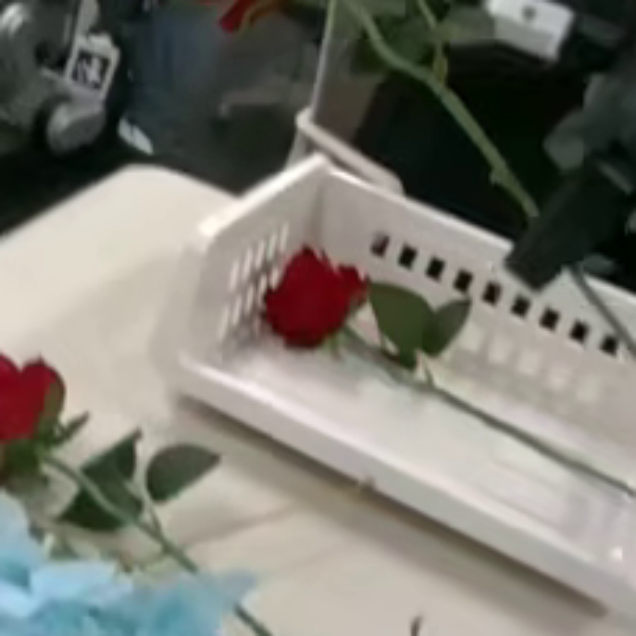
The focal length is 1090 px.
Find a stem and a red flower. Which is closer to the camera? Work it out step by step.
Stem: at (145, 523), depth ≈ 59.8 cm
Red flower: at (309, 301), depth ≈ 82.5 cm
Compare the depths: 59.8 < 82.5
Closer: stem
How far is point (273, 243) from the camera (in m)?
0.85
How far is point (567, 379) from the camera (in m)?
0.88
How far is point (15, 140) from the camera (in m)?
2.62
